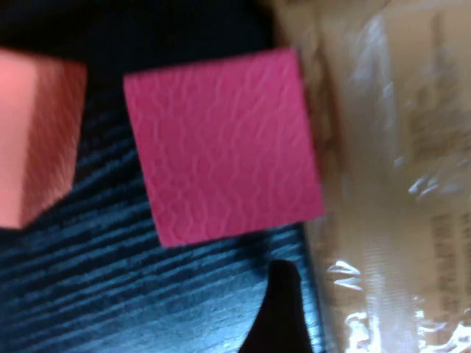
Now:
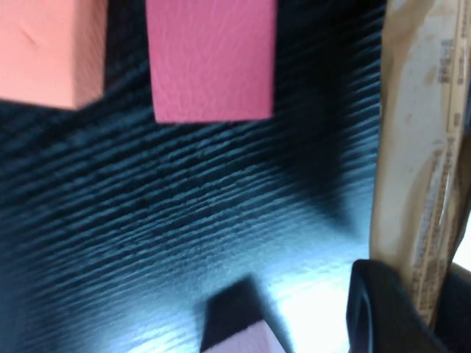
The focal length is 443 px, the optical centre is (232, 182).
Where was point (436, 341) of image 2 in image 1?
on the gripper
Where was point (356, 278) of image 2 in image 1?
on the gripper
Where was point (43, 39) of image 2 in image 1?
out of view
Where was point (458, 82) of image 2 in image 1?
out of view
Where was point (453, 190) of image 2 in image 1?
out of view
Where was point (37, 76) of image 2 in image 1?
out of view
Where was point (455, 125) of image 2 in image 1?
out of view
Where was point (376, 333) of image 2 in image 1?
on the gripper
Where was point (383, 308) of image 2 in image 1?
on the gripper
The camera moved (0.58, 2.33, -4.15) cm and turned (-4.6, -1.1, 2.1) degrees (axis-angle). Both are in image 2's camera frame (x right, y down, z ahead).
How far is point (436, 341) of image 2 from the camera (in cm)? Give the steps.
Match in image 1: it moves with the camera, so can't triangulate
Depth ≈ 7.5 cm
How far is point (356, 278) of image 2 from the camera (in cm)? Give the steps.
Match in image 1: it moves with the camera, so can't triangulate
Depth ≈ 11.3 cm
